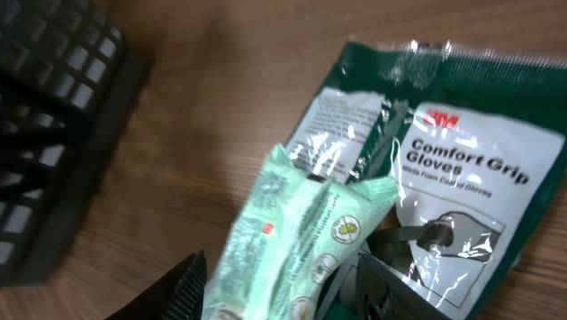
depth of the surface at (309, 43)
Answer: 24.5 cm or so.
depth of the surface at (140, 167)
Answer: 30.3 cm or so.
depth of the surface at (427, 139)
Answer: 14.7 cm or so.
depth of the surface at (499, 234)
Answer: 11.8 cm or so.
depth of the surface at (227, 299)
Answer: 14.9 cm or so.
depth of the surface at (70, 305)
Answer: 27.2 cm or so.
